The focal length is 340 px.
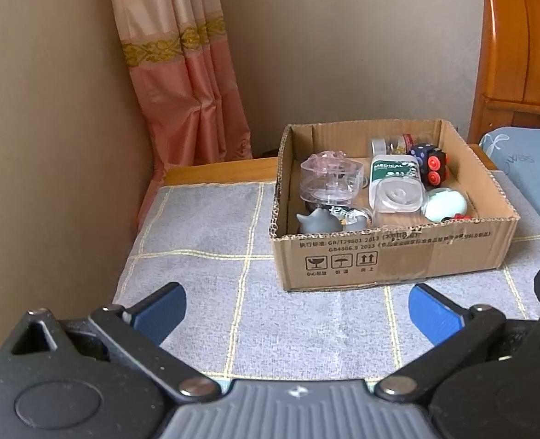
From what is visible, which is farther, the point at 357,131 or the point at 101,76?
the point at 101,76

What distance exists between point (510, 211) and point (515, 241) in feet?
0.31

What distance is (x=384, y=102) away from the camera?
975 millimetres

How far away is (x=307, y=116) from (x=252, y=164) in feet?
1.84

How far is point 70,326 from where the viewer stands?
0.09 meters

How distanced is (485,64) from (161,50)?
2.629 feet

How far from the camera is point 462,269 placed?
32.0cm

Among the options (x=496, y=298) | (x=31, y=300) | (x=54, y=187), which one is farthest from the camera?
(x=54, y=187)

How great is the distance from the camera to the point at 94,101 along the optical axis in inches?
23.76

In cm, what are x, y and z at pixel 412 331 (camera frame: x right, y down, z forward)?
(13.3, 10.8, 29.5)

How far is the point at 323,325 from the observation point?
317 millimetres

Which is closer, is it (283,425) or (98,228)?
(283,425)

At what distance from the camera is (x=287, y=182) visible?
0.45 m

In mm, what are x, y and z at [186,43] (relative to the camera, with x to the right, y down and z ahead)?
(-178, -358, 624)

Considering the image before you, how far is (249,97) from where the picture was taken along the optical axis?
102.7cm

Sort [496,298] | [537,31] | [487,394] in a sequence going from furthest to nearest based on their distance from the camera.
[537,31] → [496,298] → [487,394]

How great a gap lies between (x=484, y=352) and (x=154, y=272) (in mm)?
372

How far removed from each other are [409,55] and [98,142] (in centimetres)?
85.8

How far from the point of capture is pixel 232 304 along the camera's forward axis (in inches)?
13.75

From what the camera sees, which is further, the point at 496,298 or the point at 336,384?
the point at 496,298

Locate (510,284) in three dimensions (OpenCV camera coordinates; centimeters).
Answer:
(26.3, 7.5, 30.7)

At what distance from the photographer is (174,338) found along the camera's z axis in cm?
32.1

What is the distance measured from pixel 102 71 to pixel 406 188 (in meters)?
0.63
